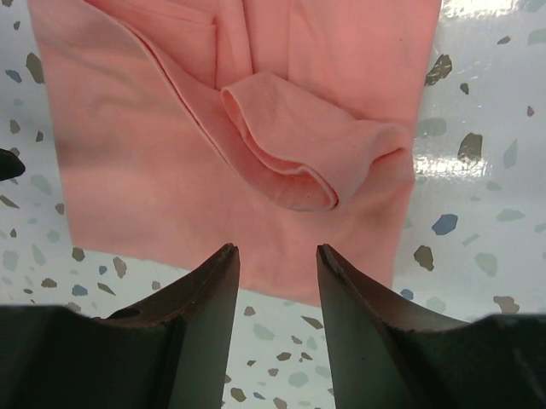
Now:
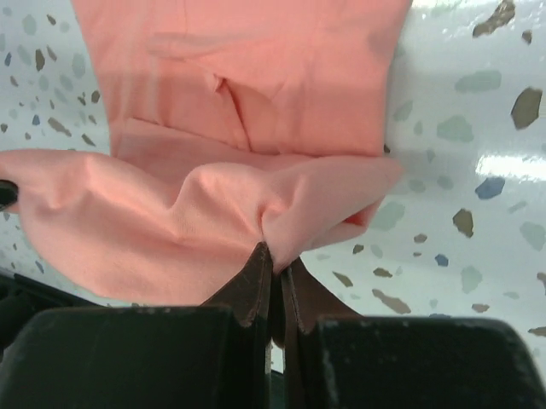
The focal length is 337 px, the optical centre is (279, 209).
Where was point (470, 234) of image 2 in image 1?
[431, 268]
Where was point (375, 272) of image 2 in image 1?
hidden
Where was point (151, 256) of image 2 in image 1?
hidden
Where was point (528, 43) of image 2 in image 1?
[466, 94]
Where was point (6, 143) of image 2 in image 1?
out of view
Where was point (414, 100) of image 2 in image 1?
hidden
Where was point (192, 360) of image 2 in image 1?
on the gripper
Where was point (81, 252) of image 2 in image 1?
hidden
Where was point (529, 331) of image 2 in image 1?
hidden
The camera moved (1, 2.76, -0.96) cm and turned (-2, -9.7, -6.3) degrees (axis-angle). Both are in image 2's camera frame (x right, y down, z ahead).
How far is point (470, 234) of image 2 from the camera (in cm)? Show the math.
Same point in image 1: (431, 268)
Lens distortion: small
Without the rotation = (431, 268) rotated by (2, 9.7, 6.3) degrees = (497, 282)
Disparity in y = 282 - 234 = 48 px
Pixels from centre = 282 - 209 = 73 px
Depth = (focal length · move down - pixels from centre · move ahead) / disparity = (337 · 2.76 - 73 · (-0.96)) / 48 = (930.12 - (-70.08)) / 48 = 1000.2 / 48 = 20.8 cm
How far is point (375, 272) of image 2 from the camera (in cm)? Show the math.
Same point in image 1: hidden, so can't triangulate
Estimated depth ≈ 24.8 cm
